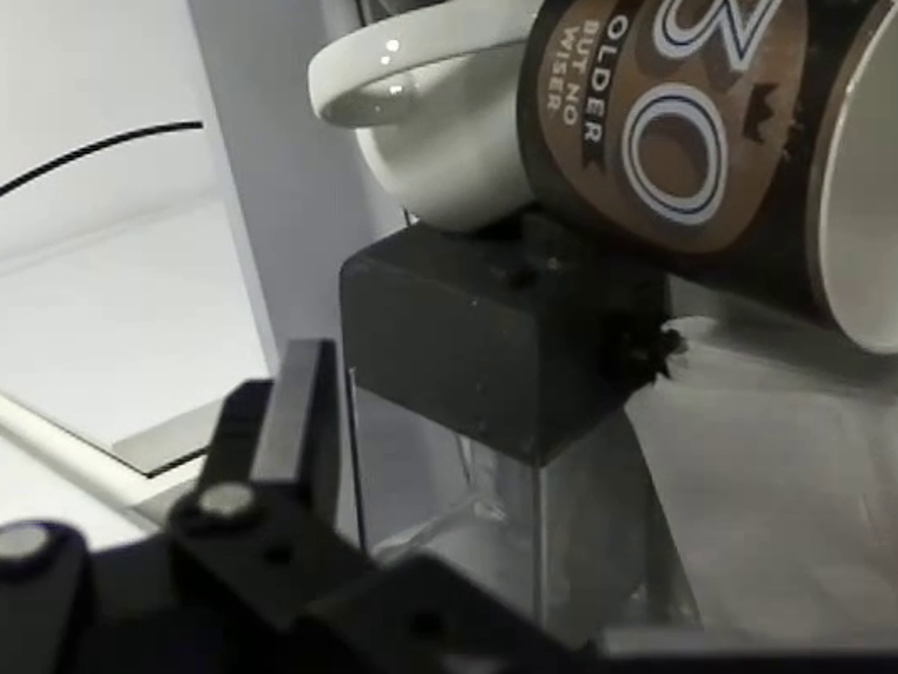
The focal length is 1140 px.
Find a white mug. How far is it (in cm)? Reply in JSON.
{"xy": [445, 97], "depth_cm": 33.6}
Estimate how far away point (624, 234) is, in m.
0.272
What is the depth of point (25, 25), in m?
1.028
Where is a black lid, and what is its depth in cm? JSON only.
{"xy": [487, 342], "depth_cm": 35.0}
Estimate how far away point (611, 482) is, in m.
0.385
